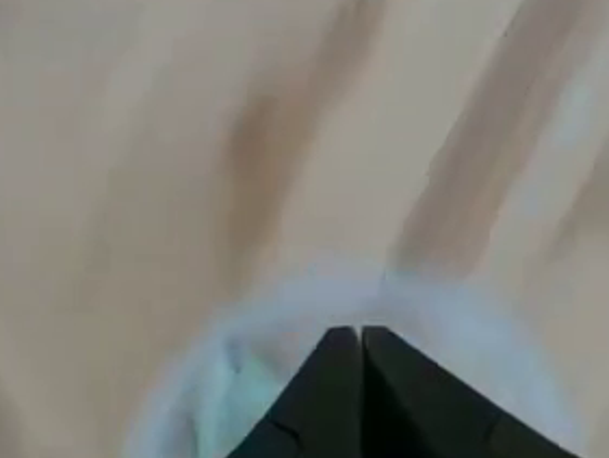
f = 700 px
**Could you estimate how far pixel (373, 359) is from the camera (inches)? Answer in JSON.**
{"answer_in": 3.7}

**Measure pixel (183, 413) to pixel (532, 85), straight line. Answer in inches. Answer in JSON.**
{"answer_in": 5.7}

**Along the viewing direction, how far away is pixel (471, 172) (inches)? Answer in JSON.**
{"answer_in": 8.5}

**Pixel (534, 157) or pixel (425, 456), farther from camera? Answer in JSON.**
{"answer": "pixel (534, 157)"}

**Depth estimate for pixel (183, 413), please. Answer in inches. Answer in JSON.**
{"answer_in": 7.9}

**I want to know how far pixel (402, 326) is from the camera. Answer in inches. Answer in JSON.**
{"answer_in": 8.4}

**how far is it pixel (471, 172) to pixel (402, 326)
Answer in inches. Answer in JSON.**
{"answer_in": 2.0}

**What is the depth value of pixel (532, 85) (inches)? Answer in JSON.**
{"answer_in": 8.6}

